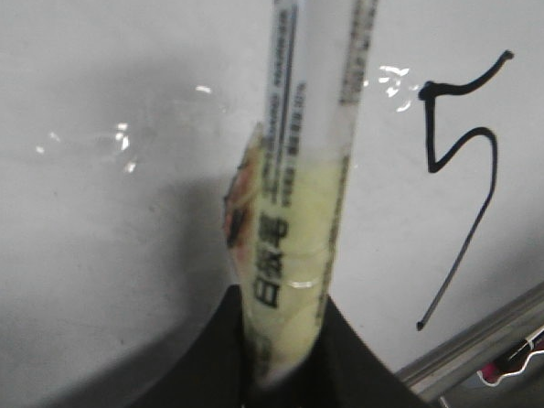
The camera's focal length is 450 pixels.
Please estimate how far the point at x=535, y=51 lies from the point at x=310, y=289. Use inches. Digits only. 6.1
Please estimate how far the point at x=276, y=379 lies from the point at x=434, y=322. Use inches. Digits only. 4.4
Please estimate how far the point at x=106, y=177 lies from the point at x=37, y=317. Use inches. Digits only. 1.4
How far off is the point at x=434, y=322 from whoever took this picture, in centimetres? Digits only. 17.9
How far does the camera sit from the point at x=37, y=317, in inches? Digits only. 4.1
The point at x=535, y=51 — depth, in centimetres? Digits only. 17.6
